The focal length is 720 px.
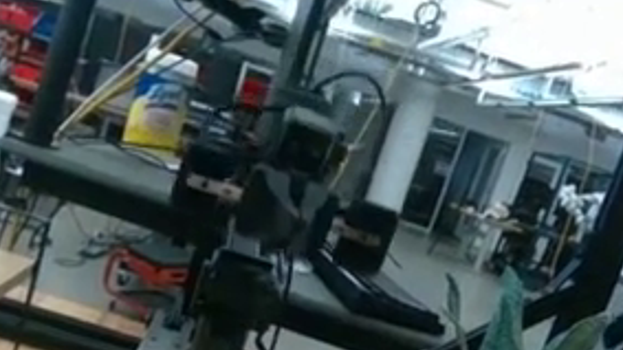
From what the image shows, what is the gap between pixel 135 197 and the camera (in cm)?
105.3

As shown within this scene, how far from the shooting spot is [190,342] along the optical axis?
771 mm

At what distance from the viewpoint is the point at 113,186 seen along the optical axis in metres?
1.059

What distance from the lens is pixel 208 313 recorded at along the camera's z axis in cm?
75.0

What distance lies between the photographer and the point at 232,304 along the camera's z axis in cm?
74.5

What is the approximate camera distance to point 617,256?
727mm

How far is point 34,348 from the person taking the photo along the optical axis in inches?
27.61

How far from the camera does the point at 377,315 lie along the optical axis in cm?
101.2

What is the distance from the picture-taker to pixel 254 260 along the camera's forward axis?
75.0 cm
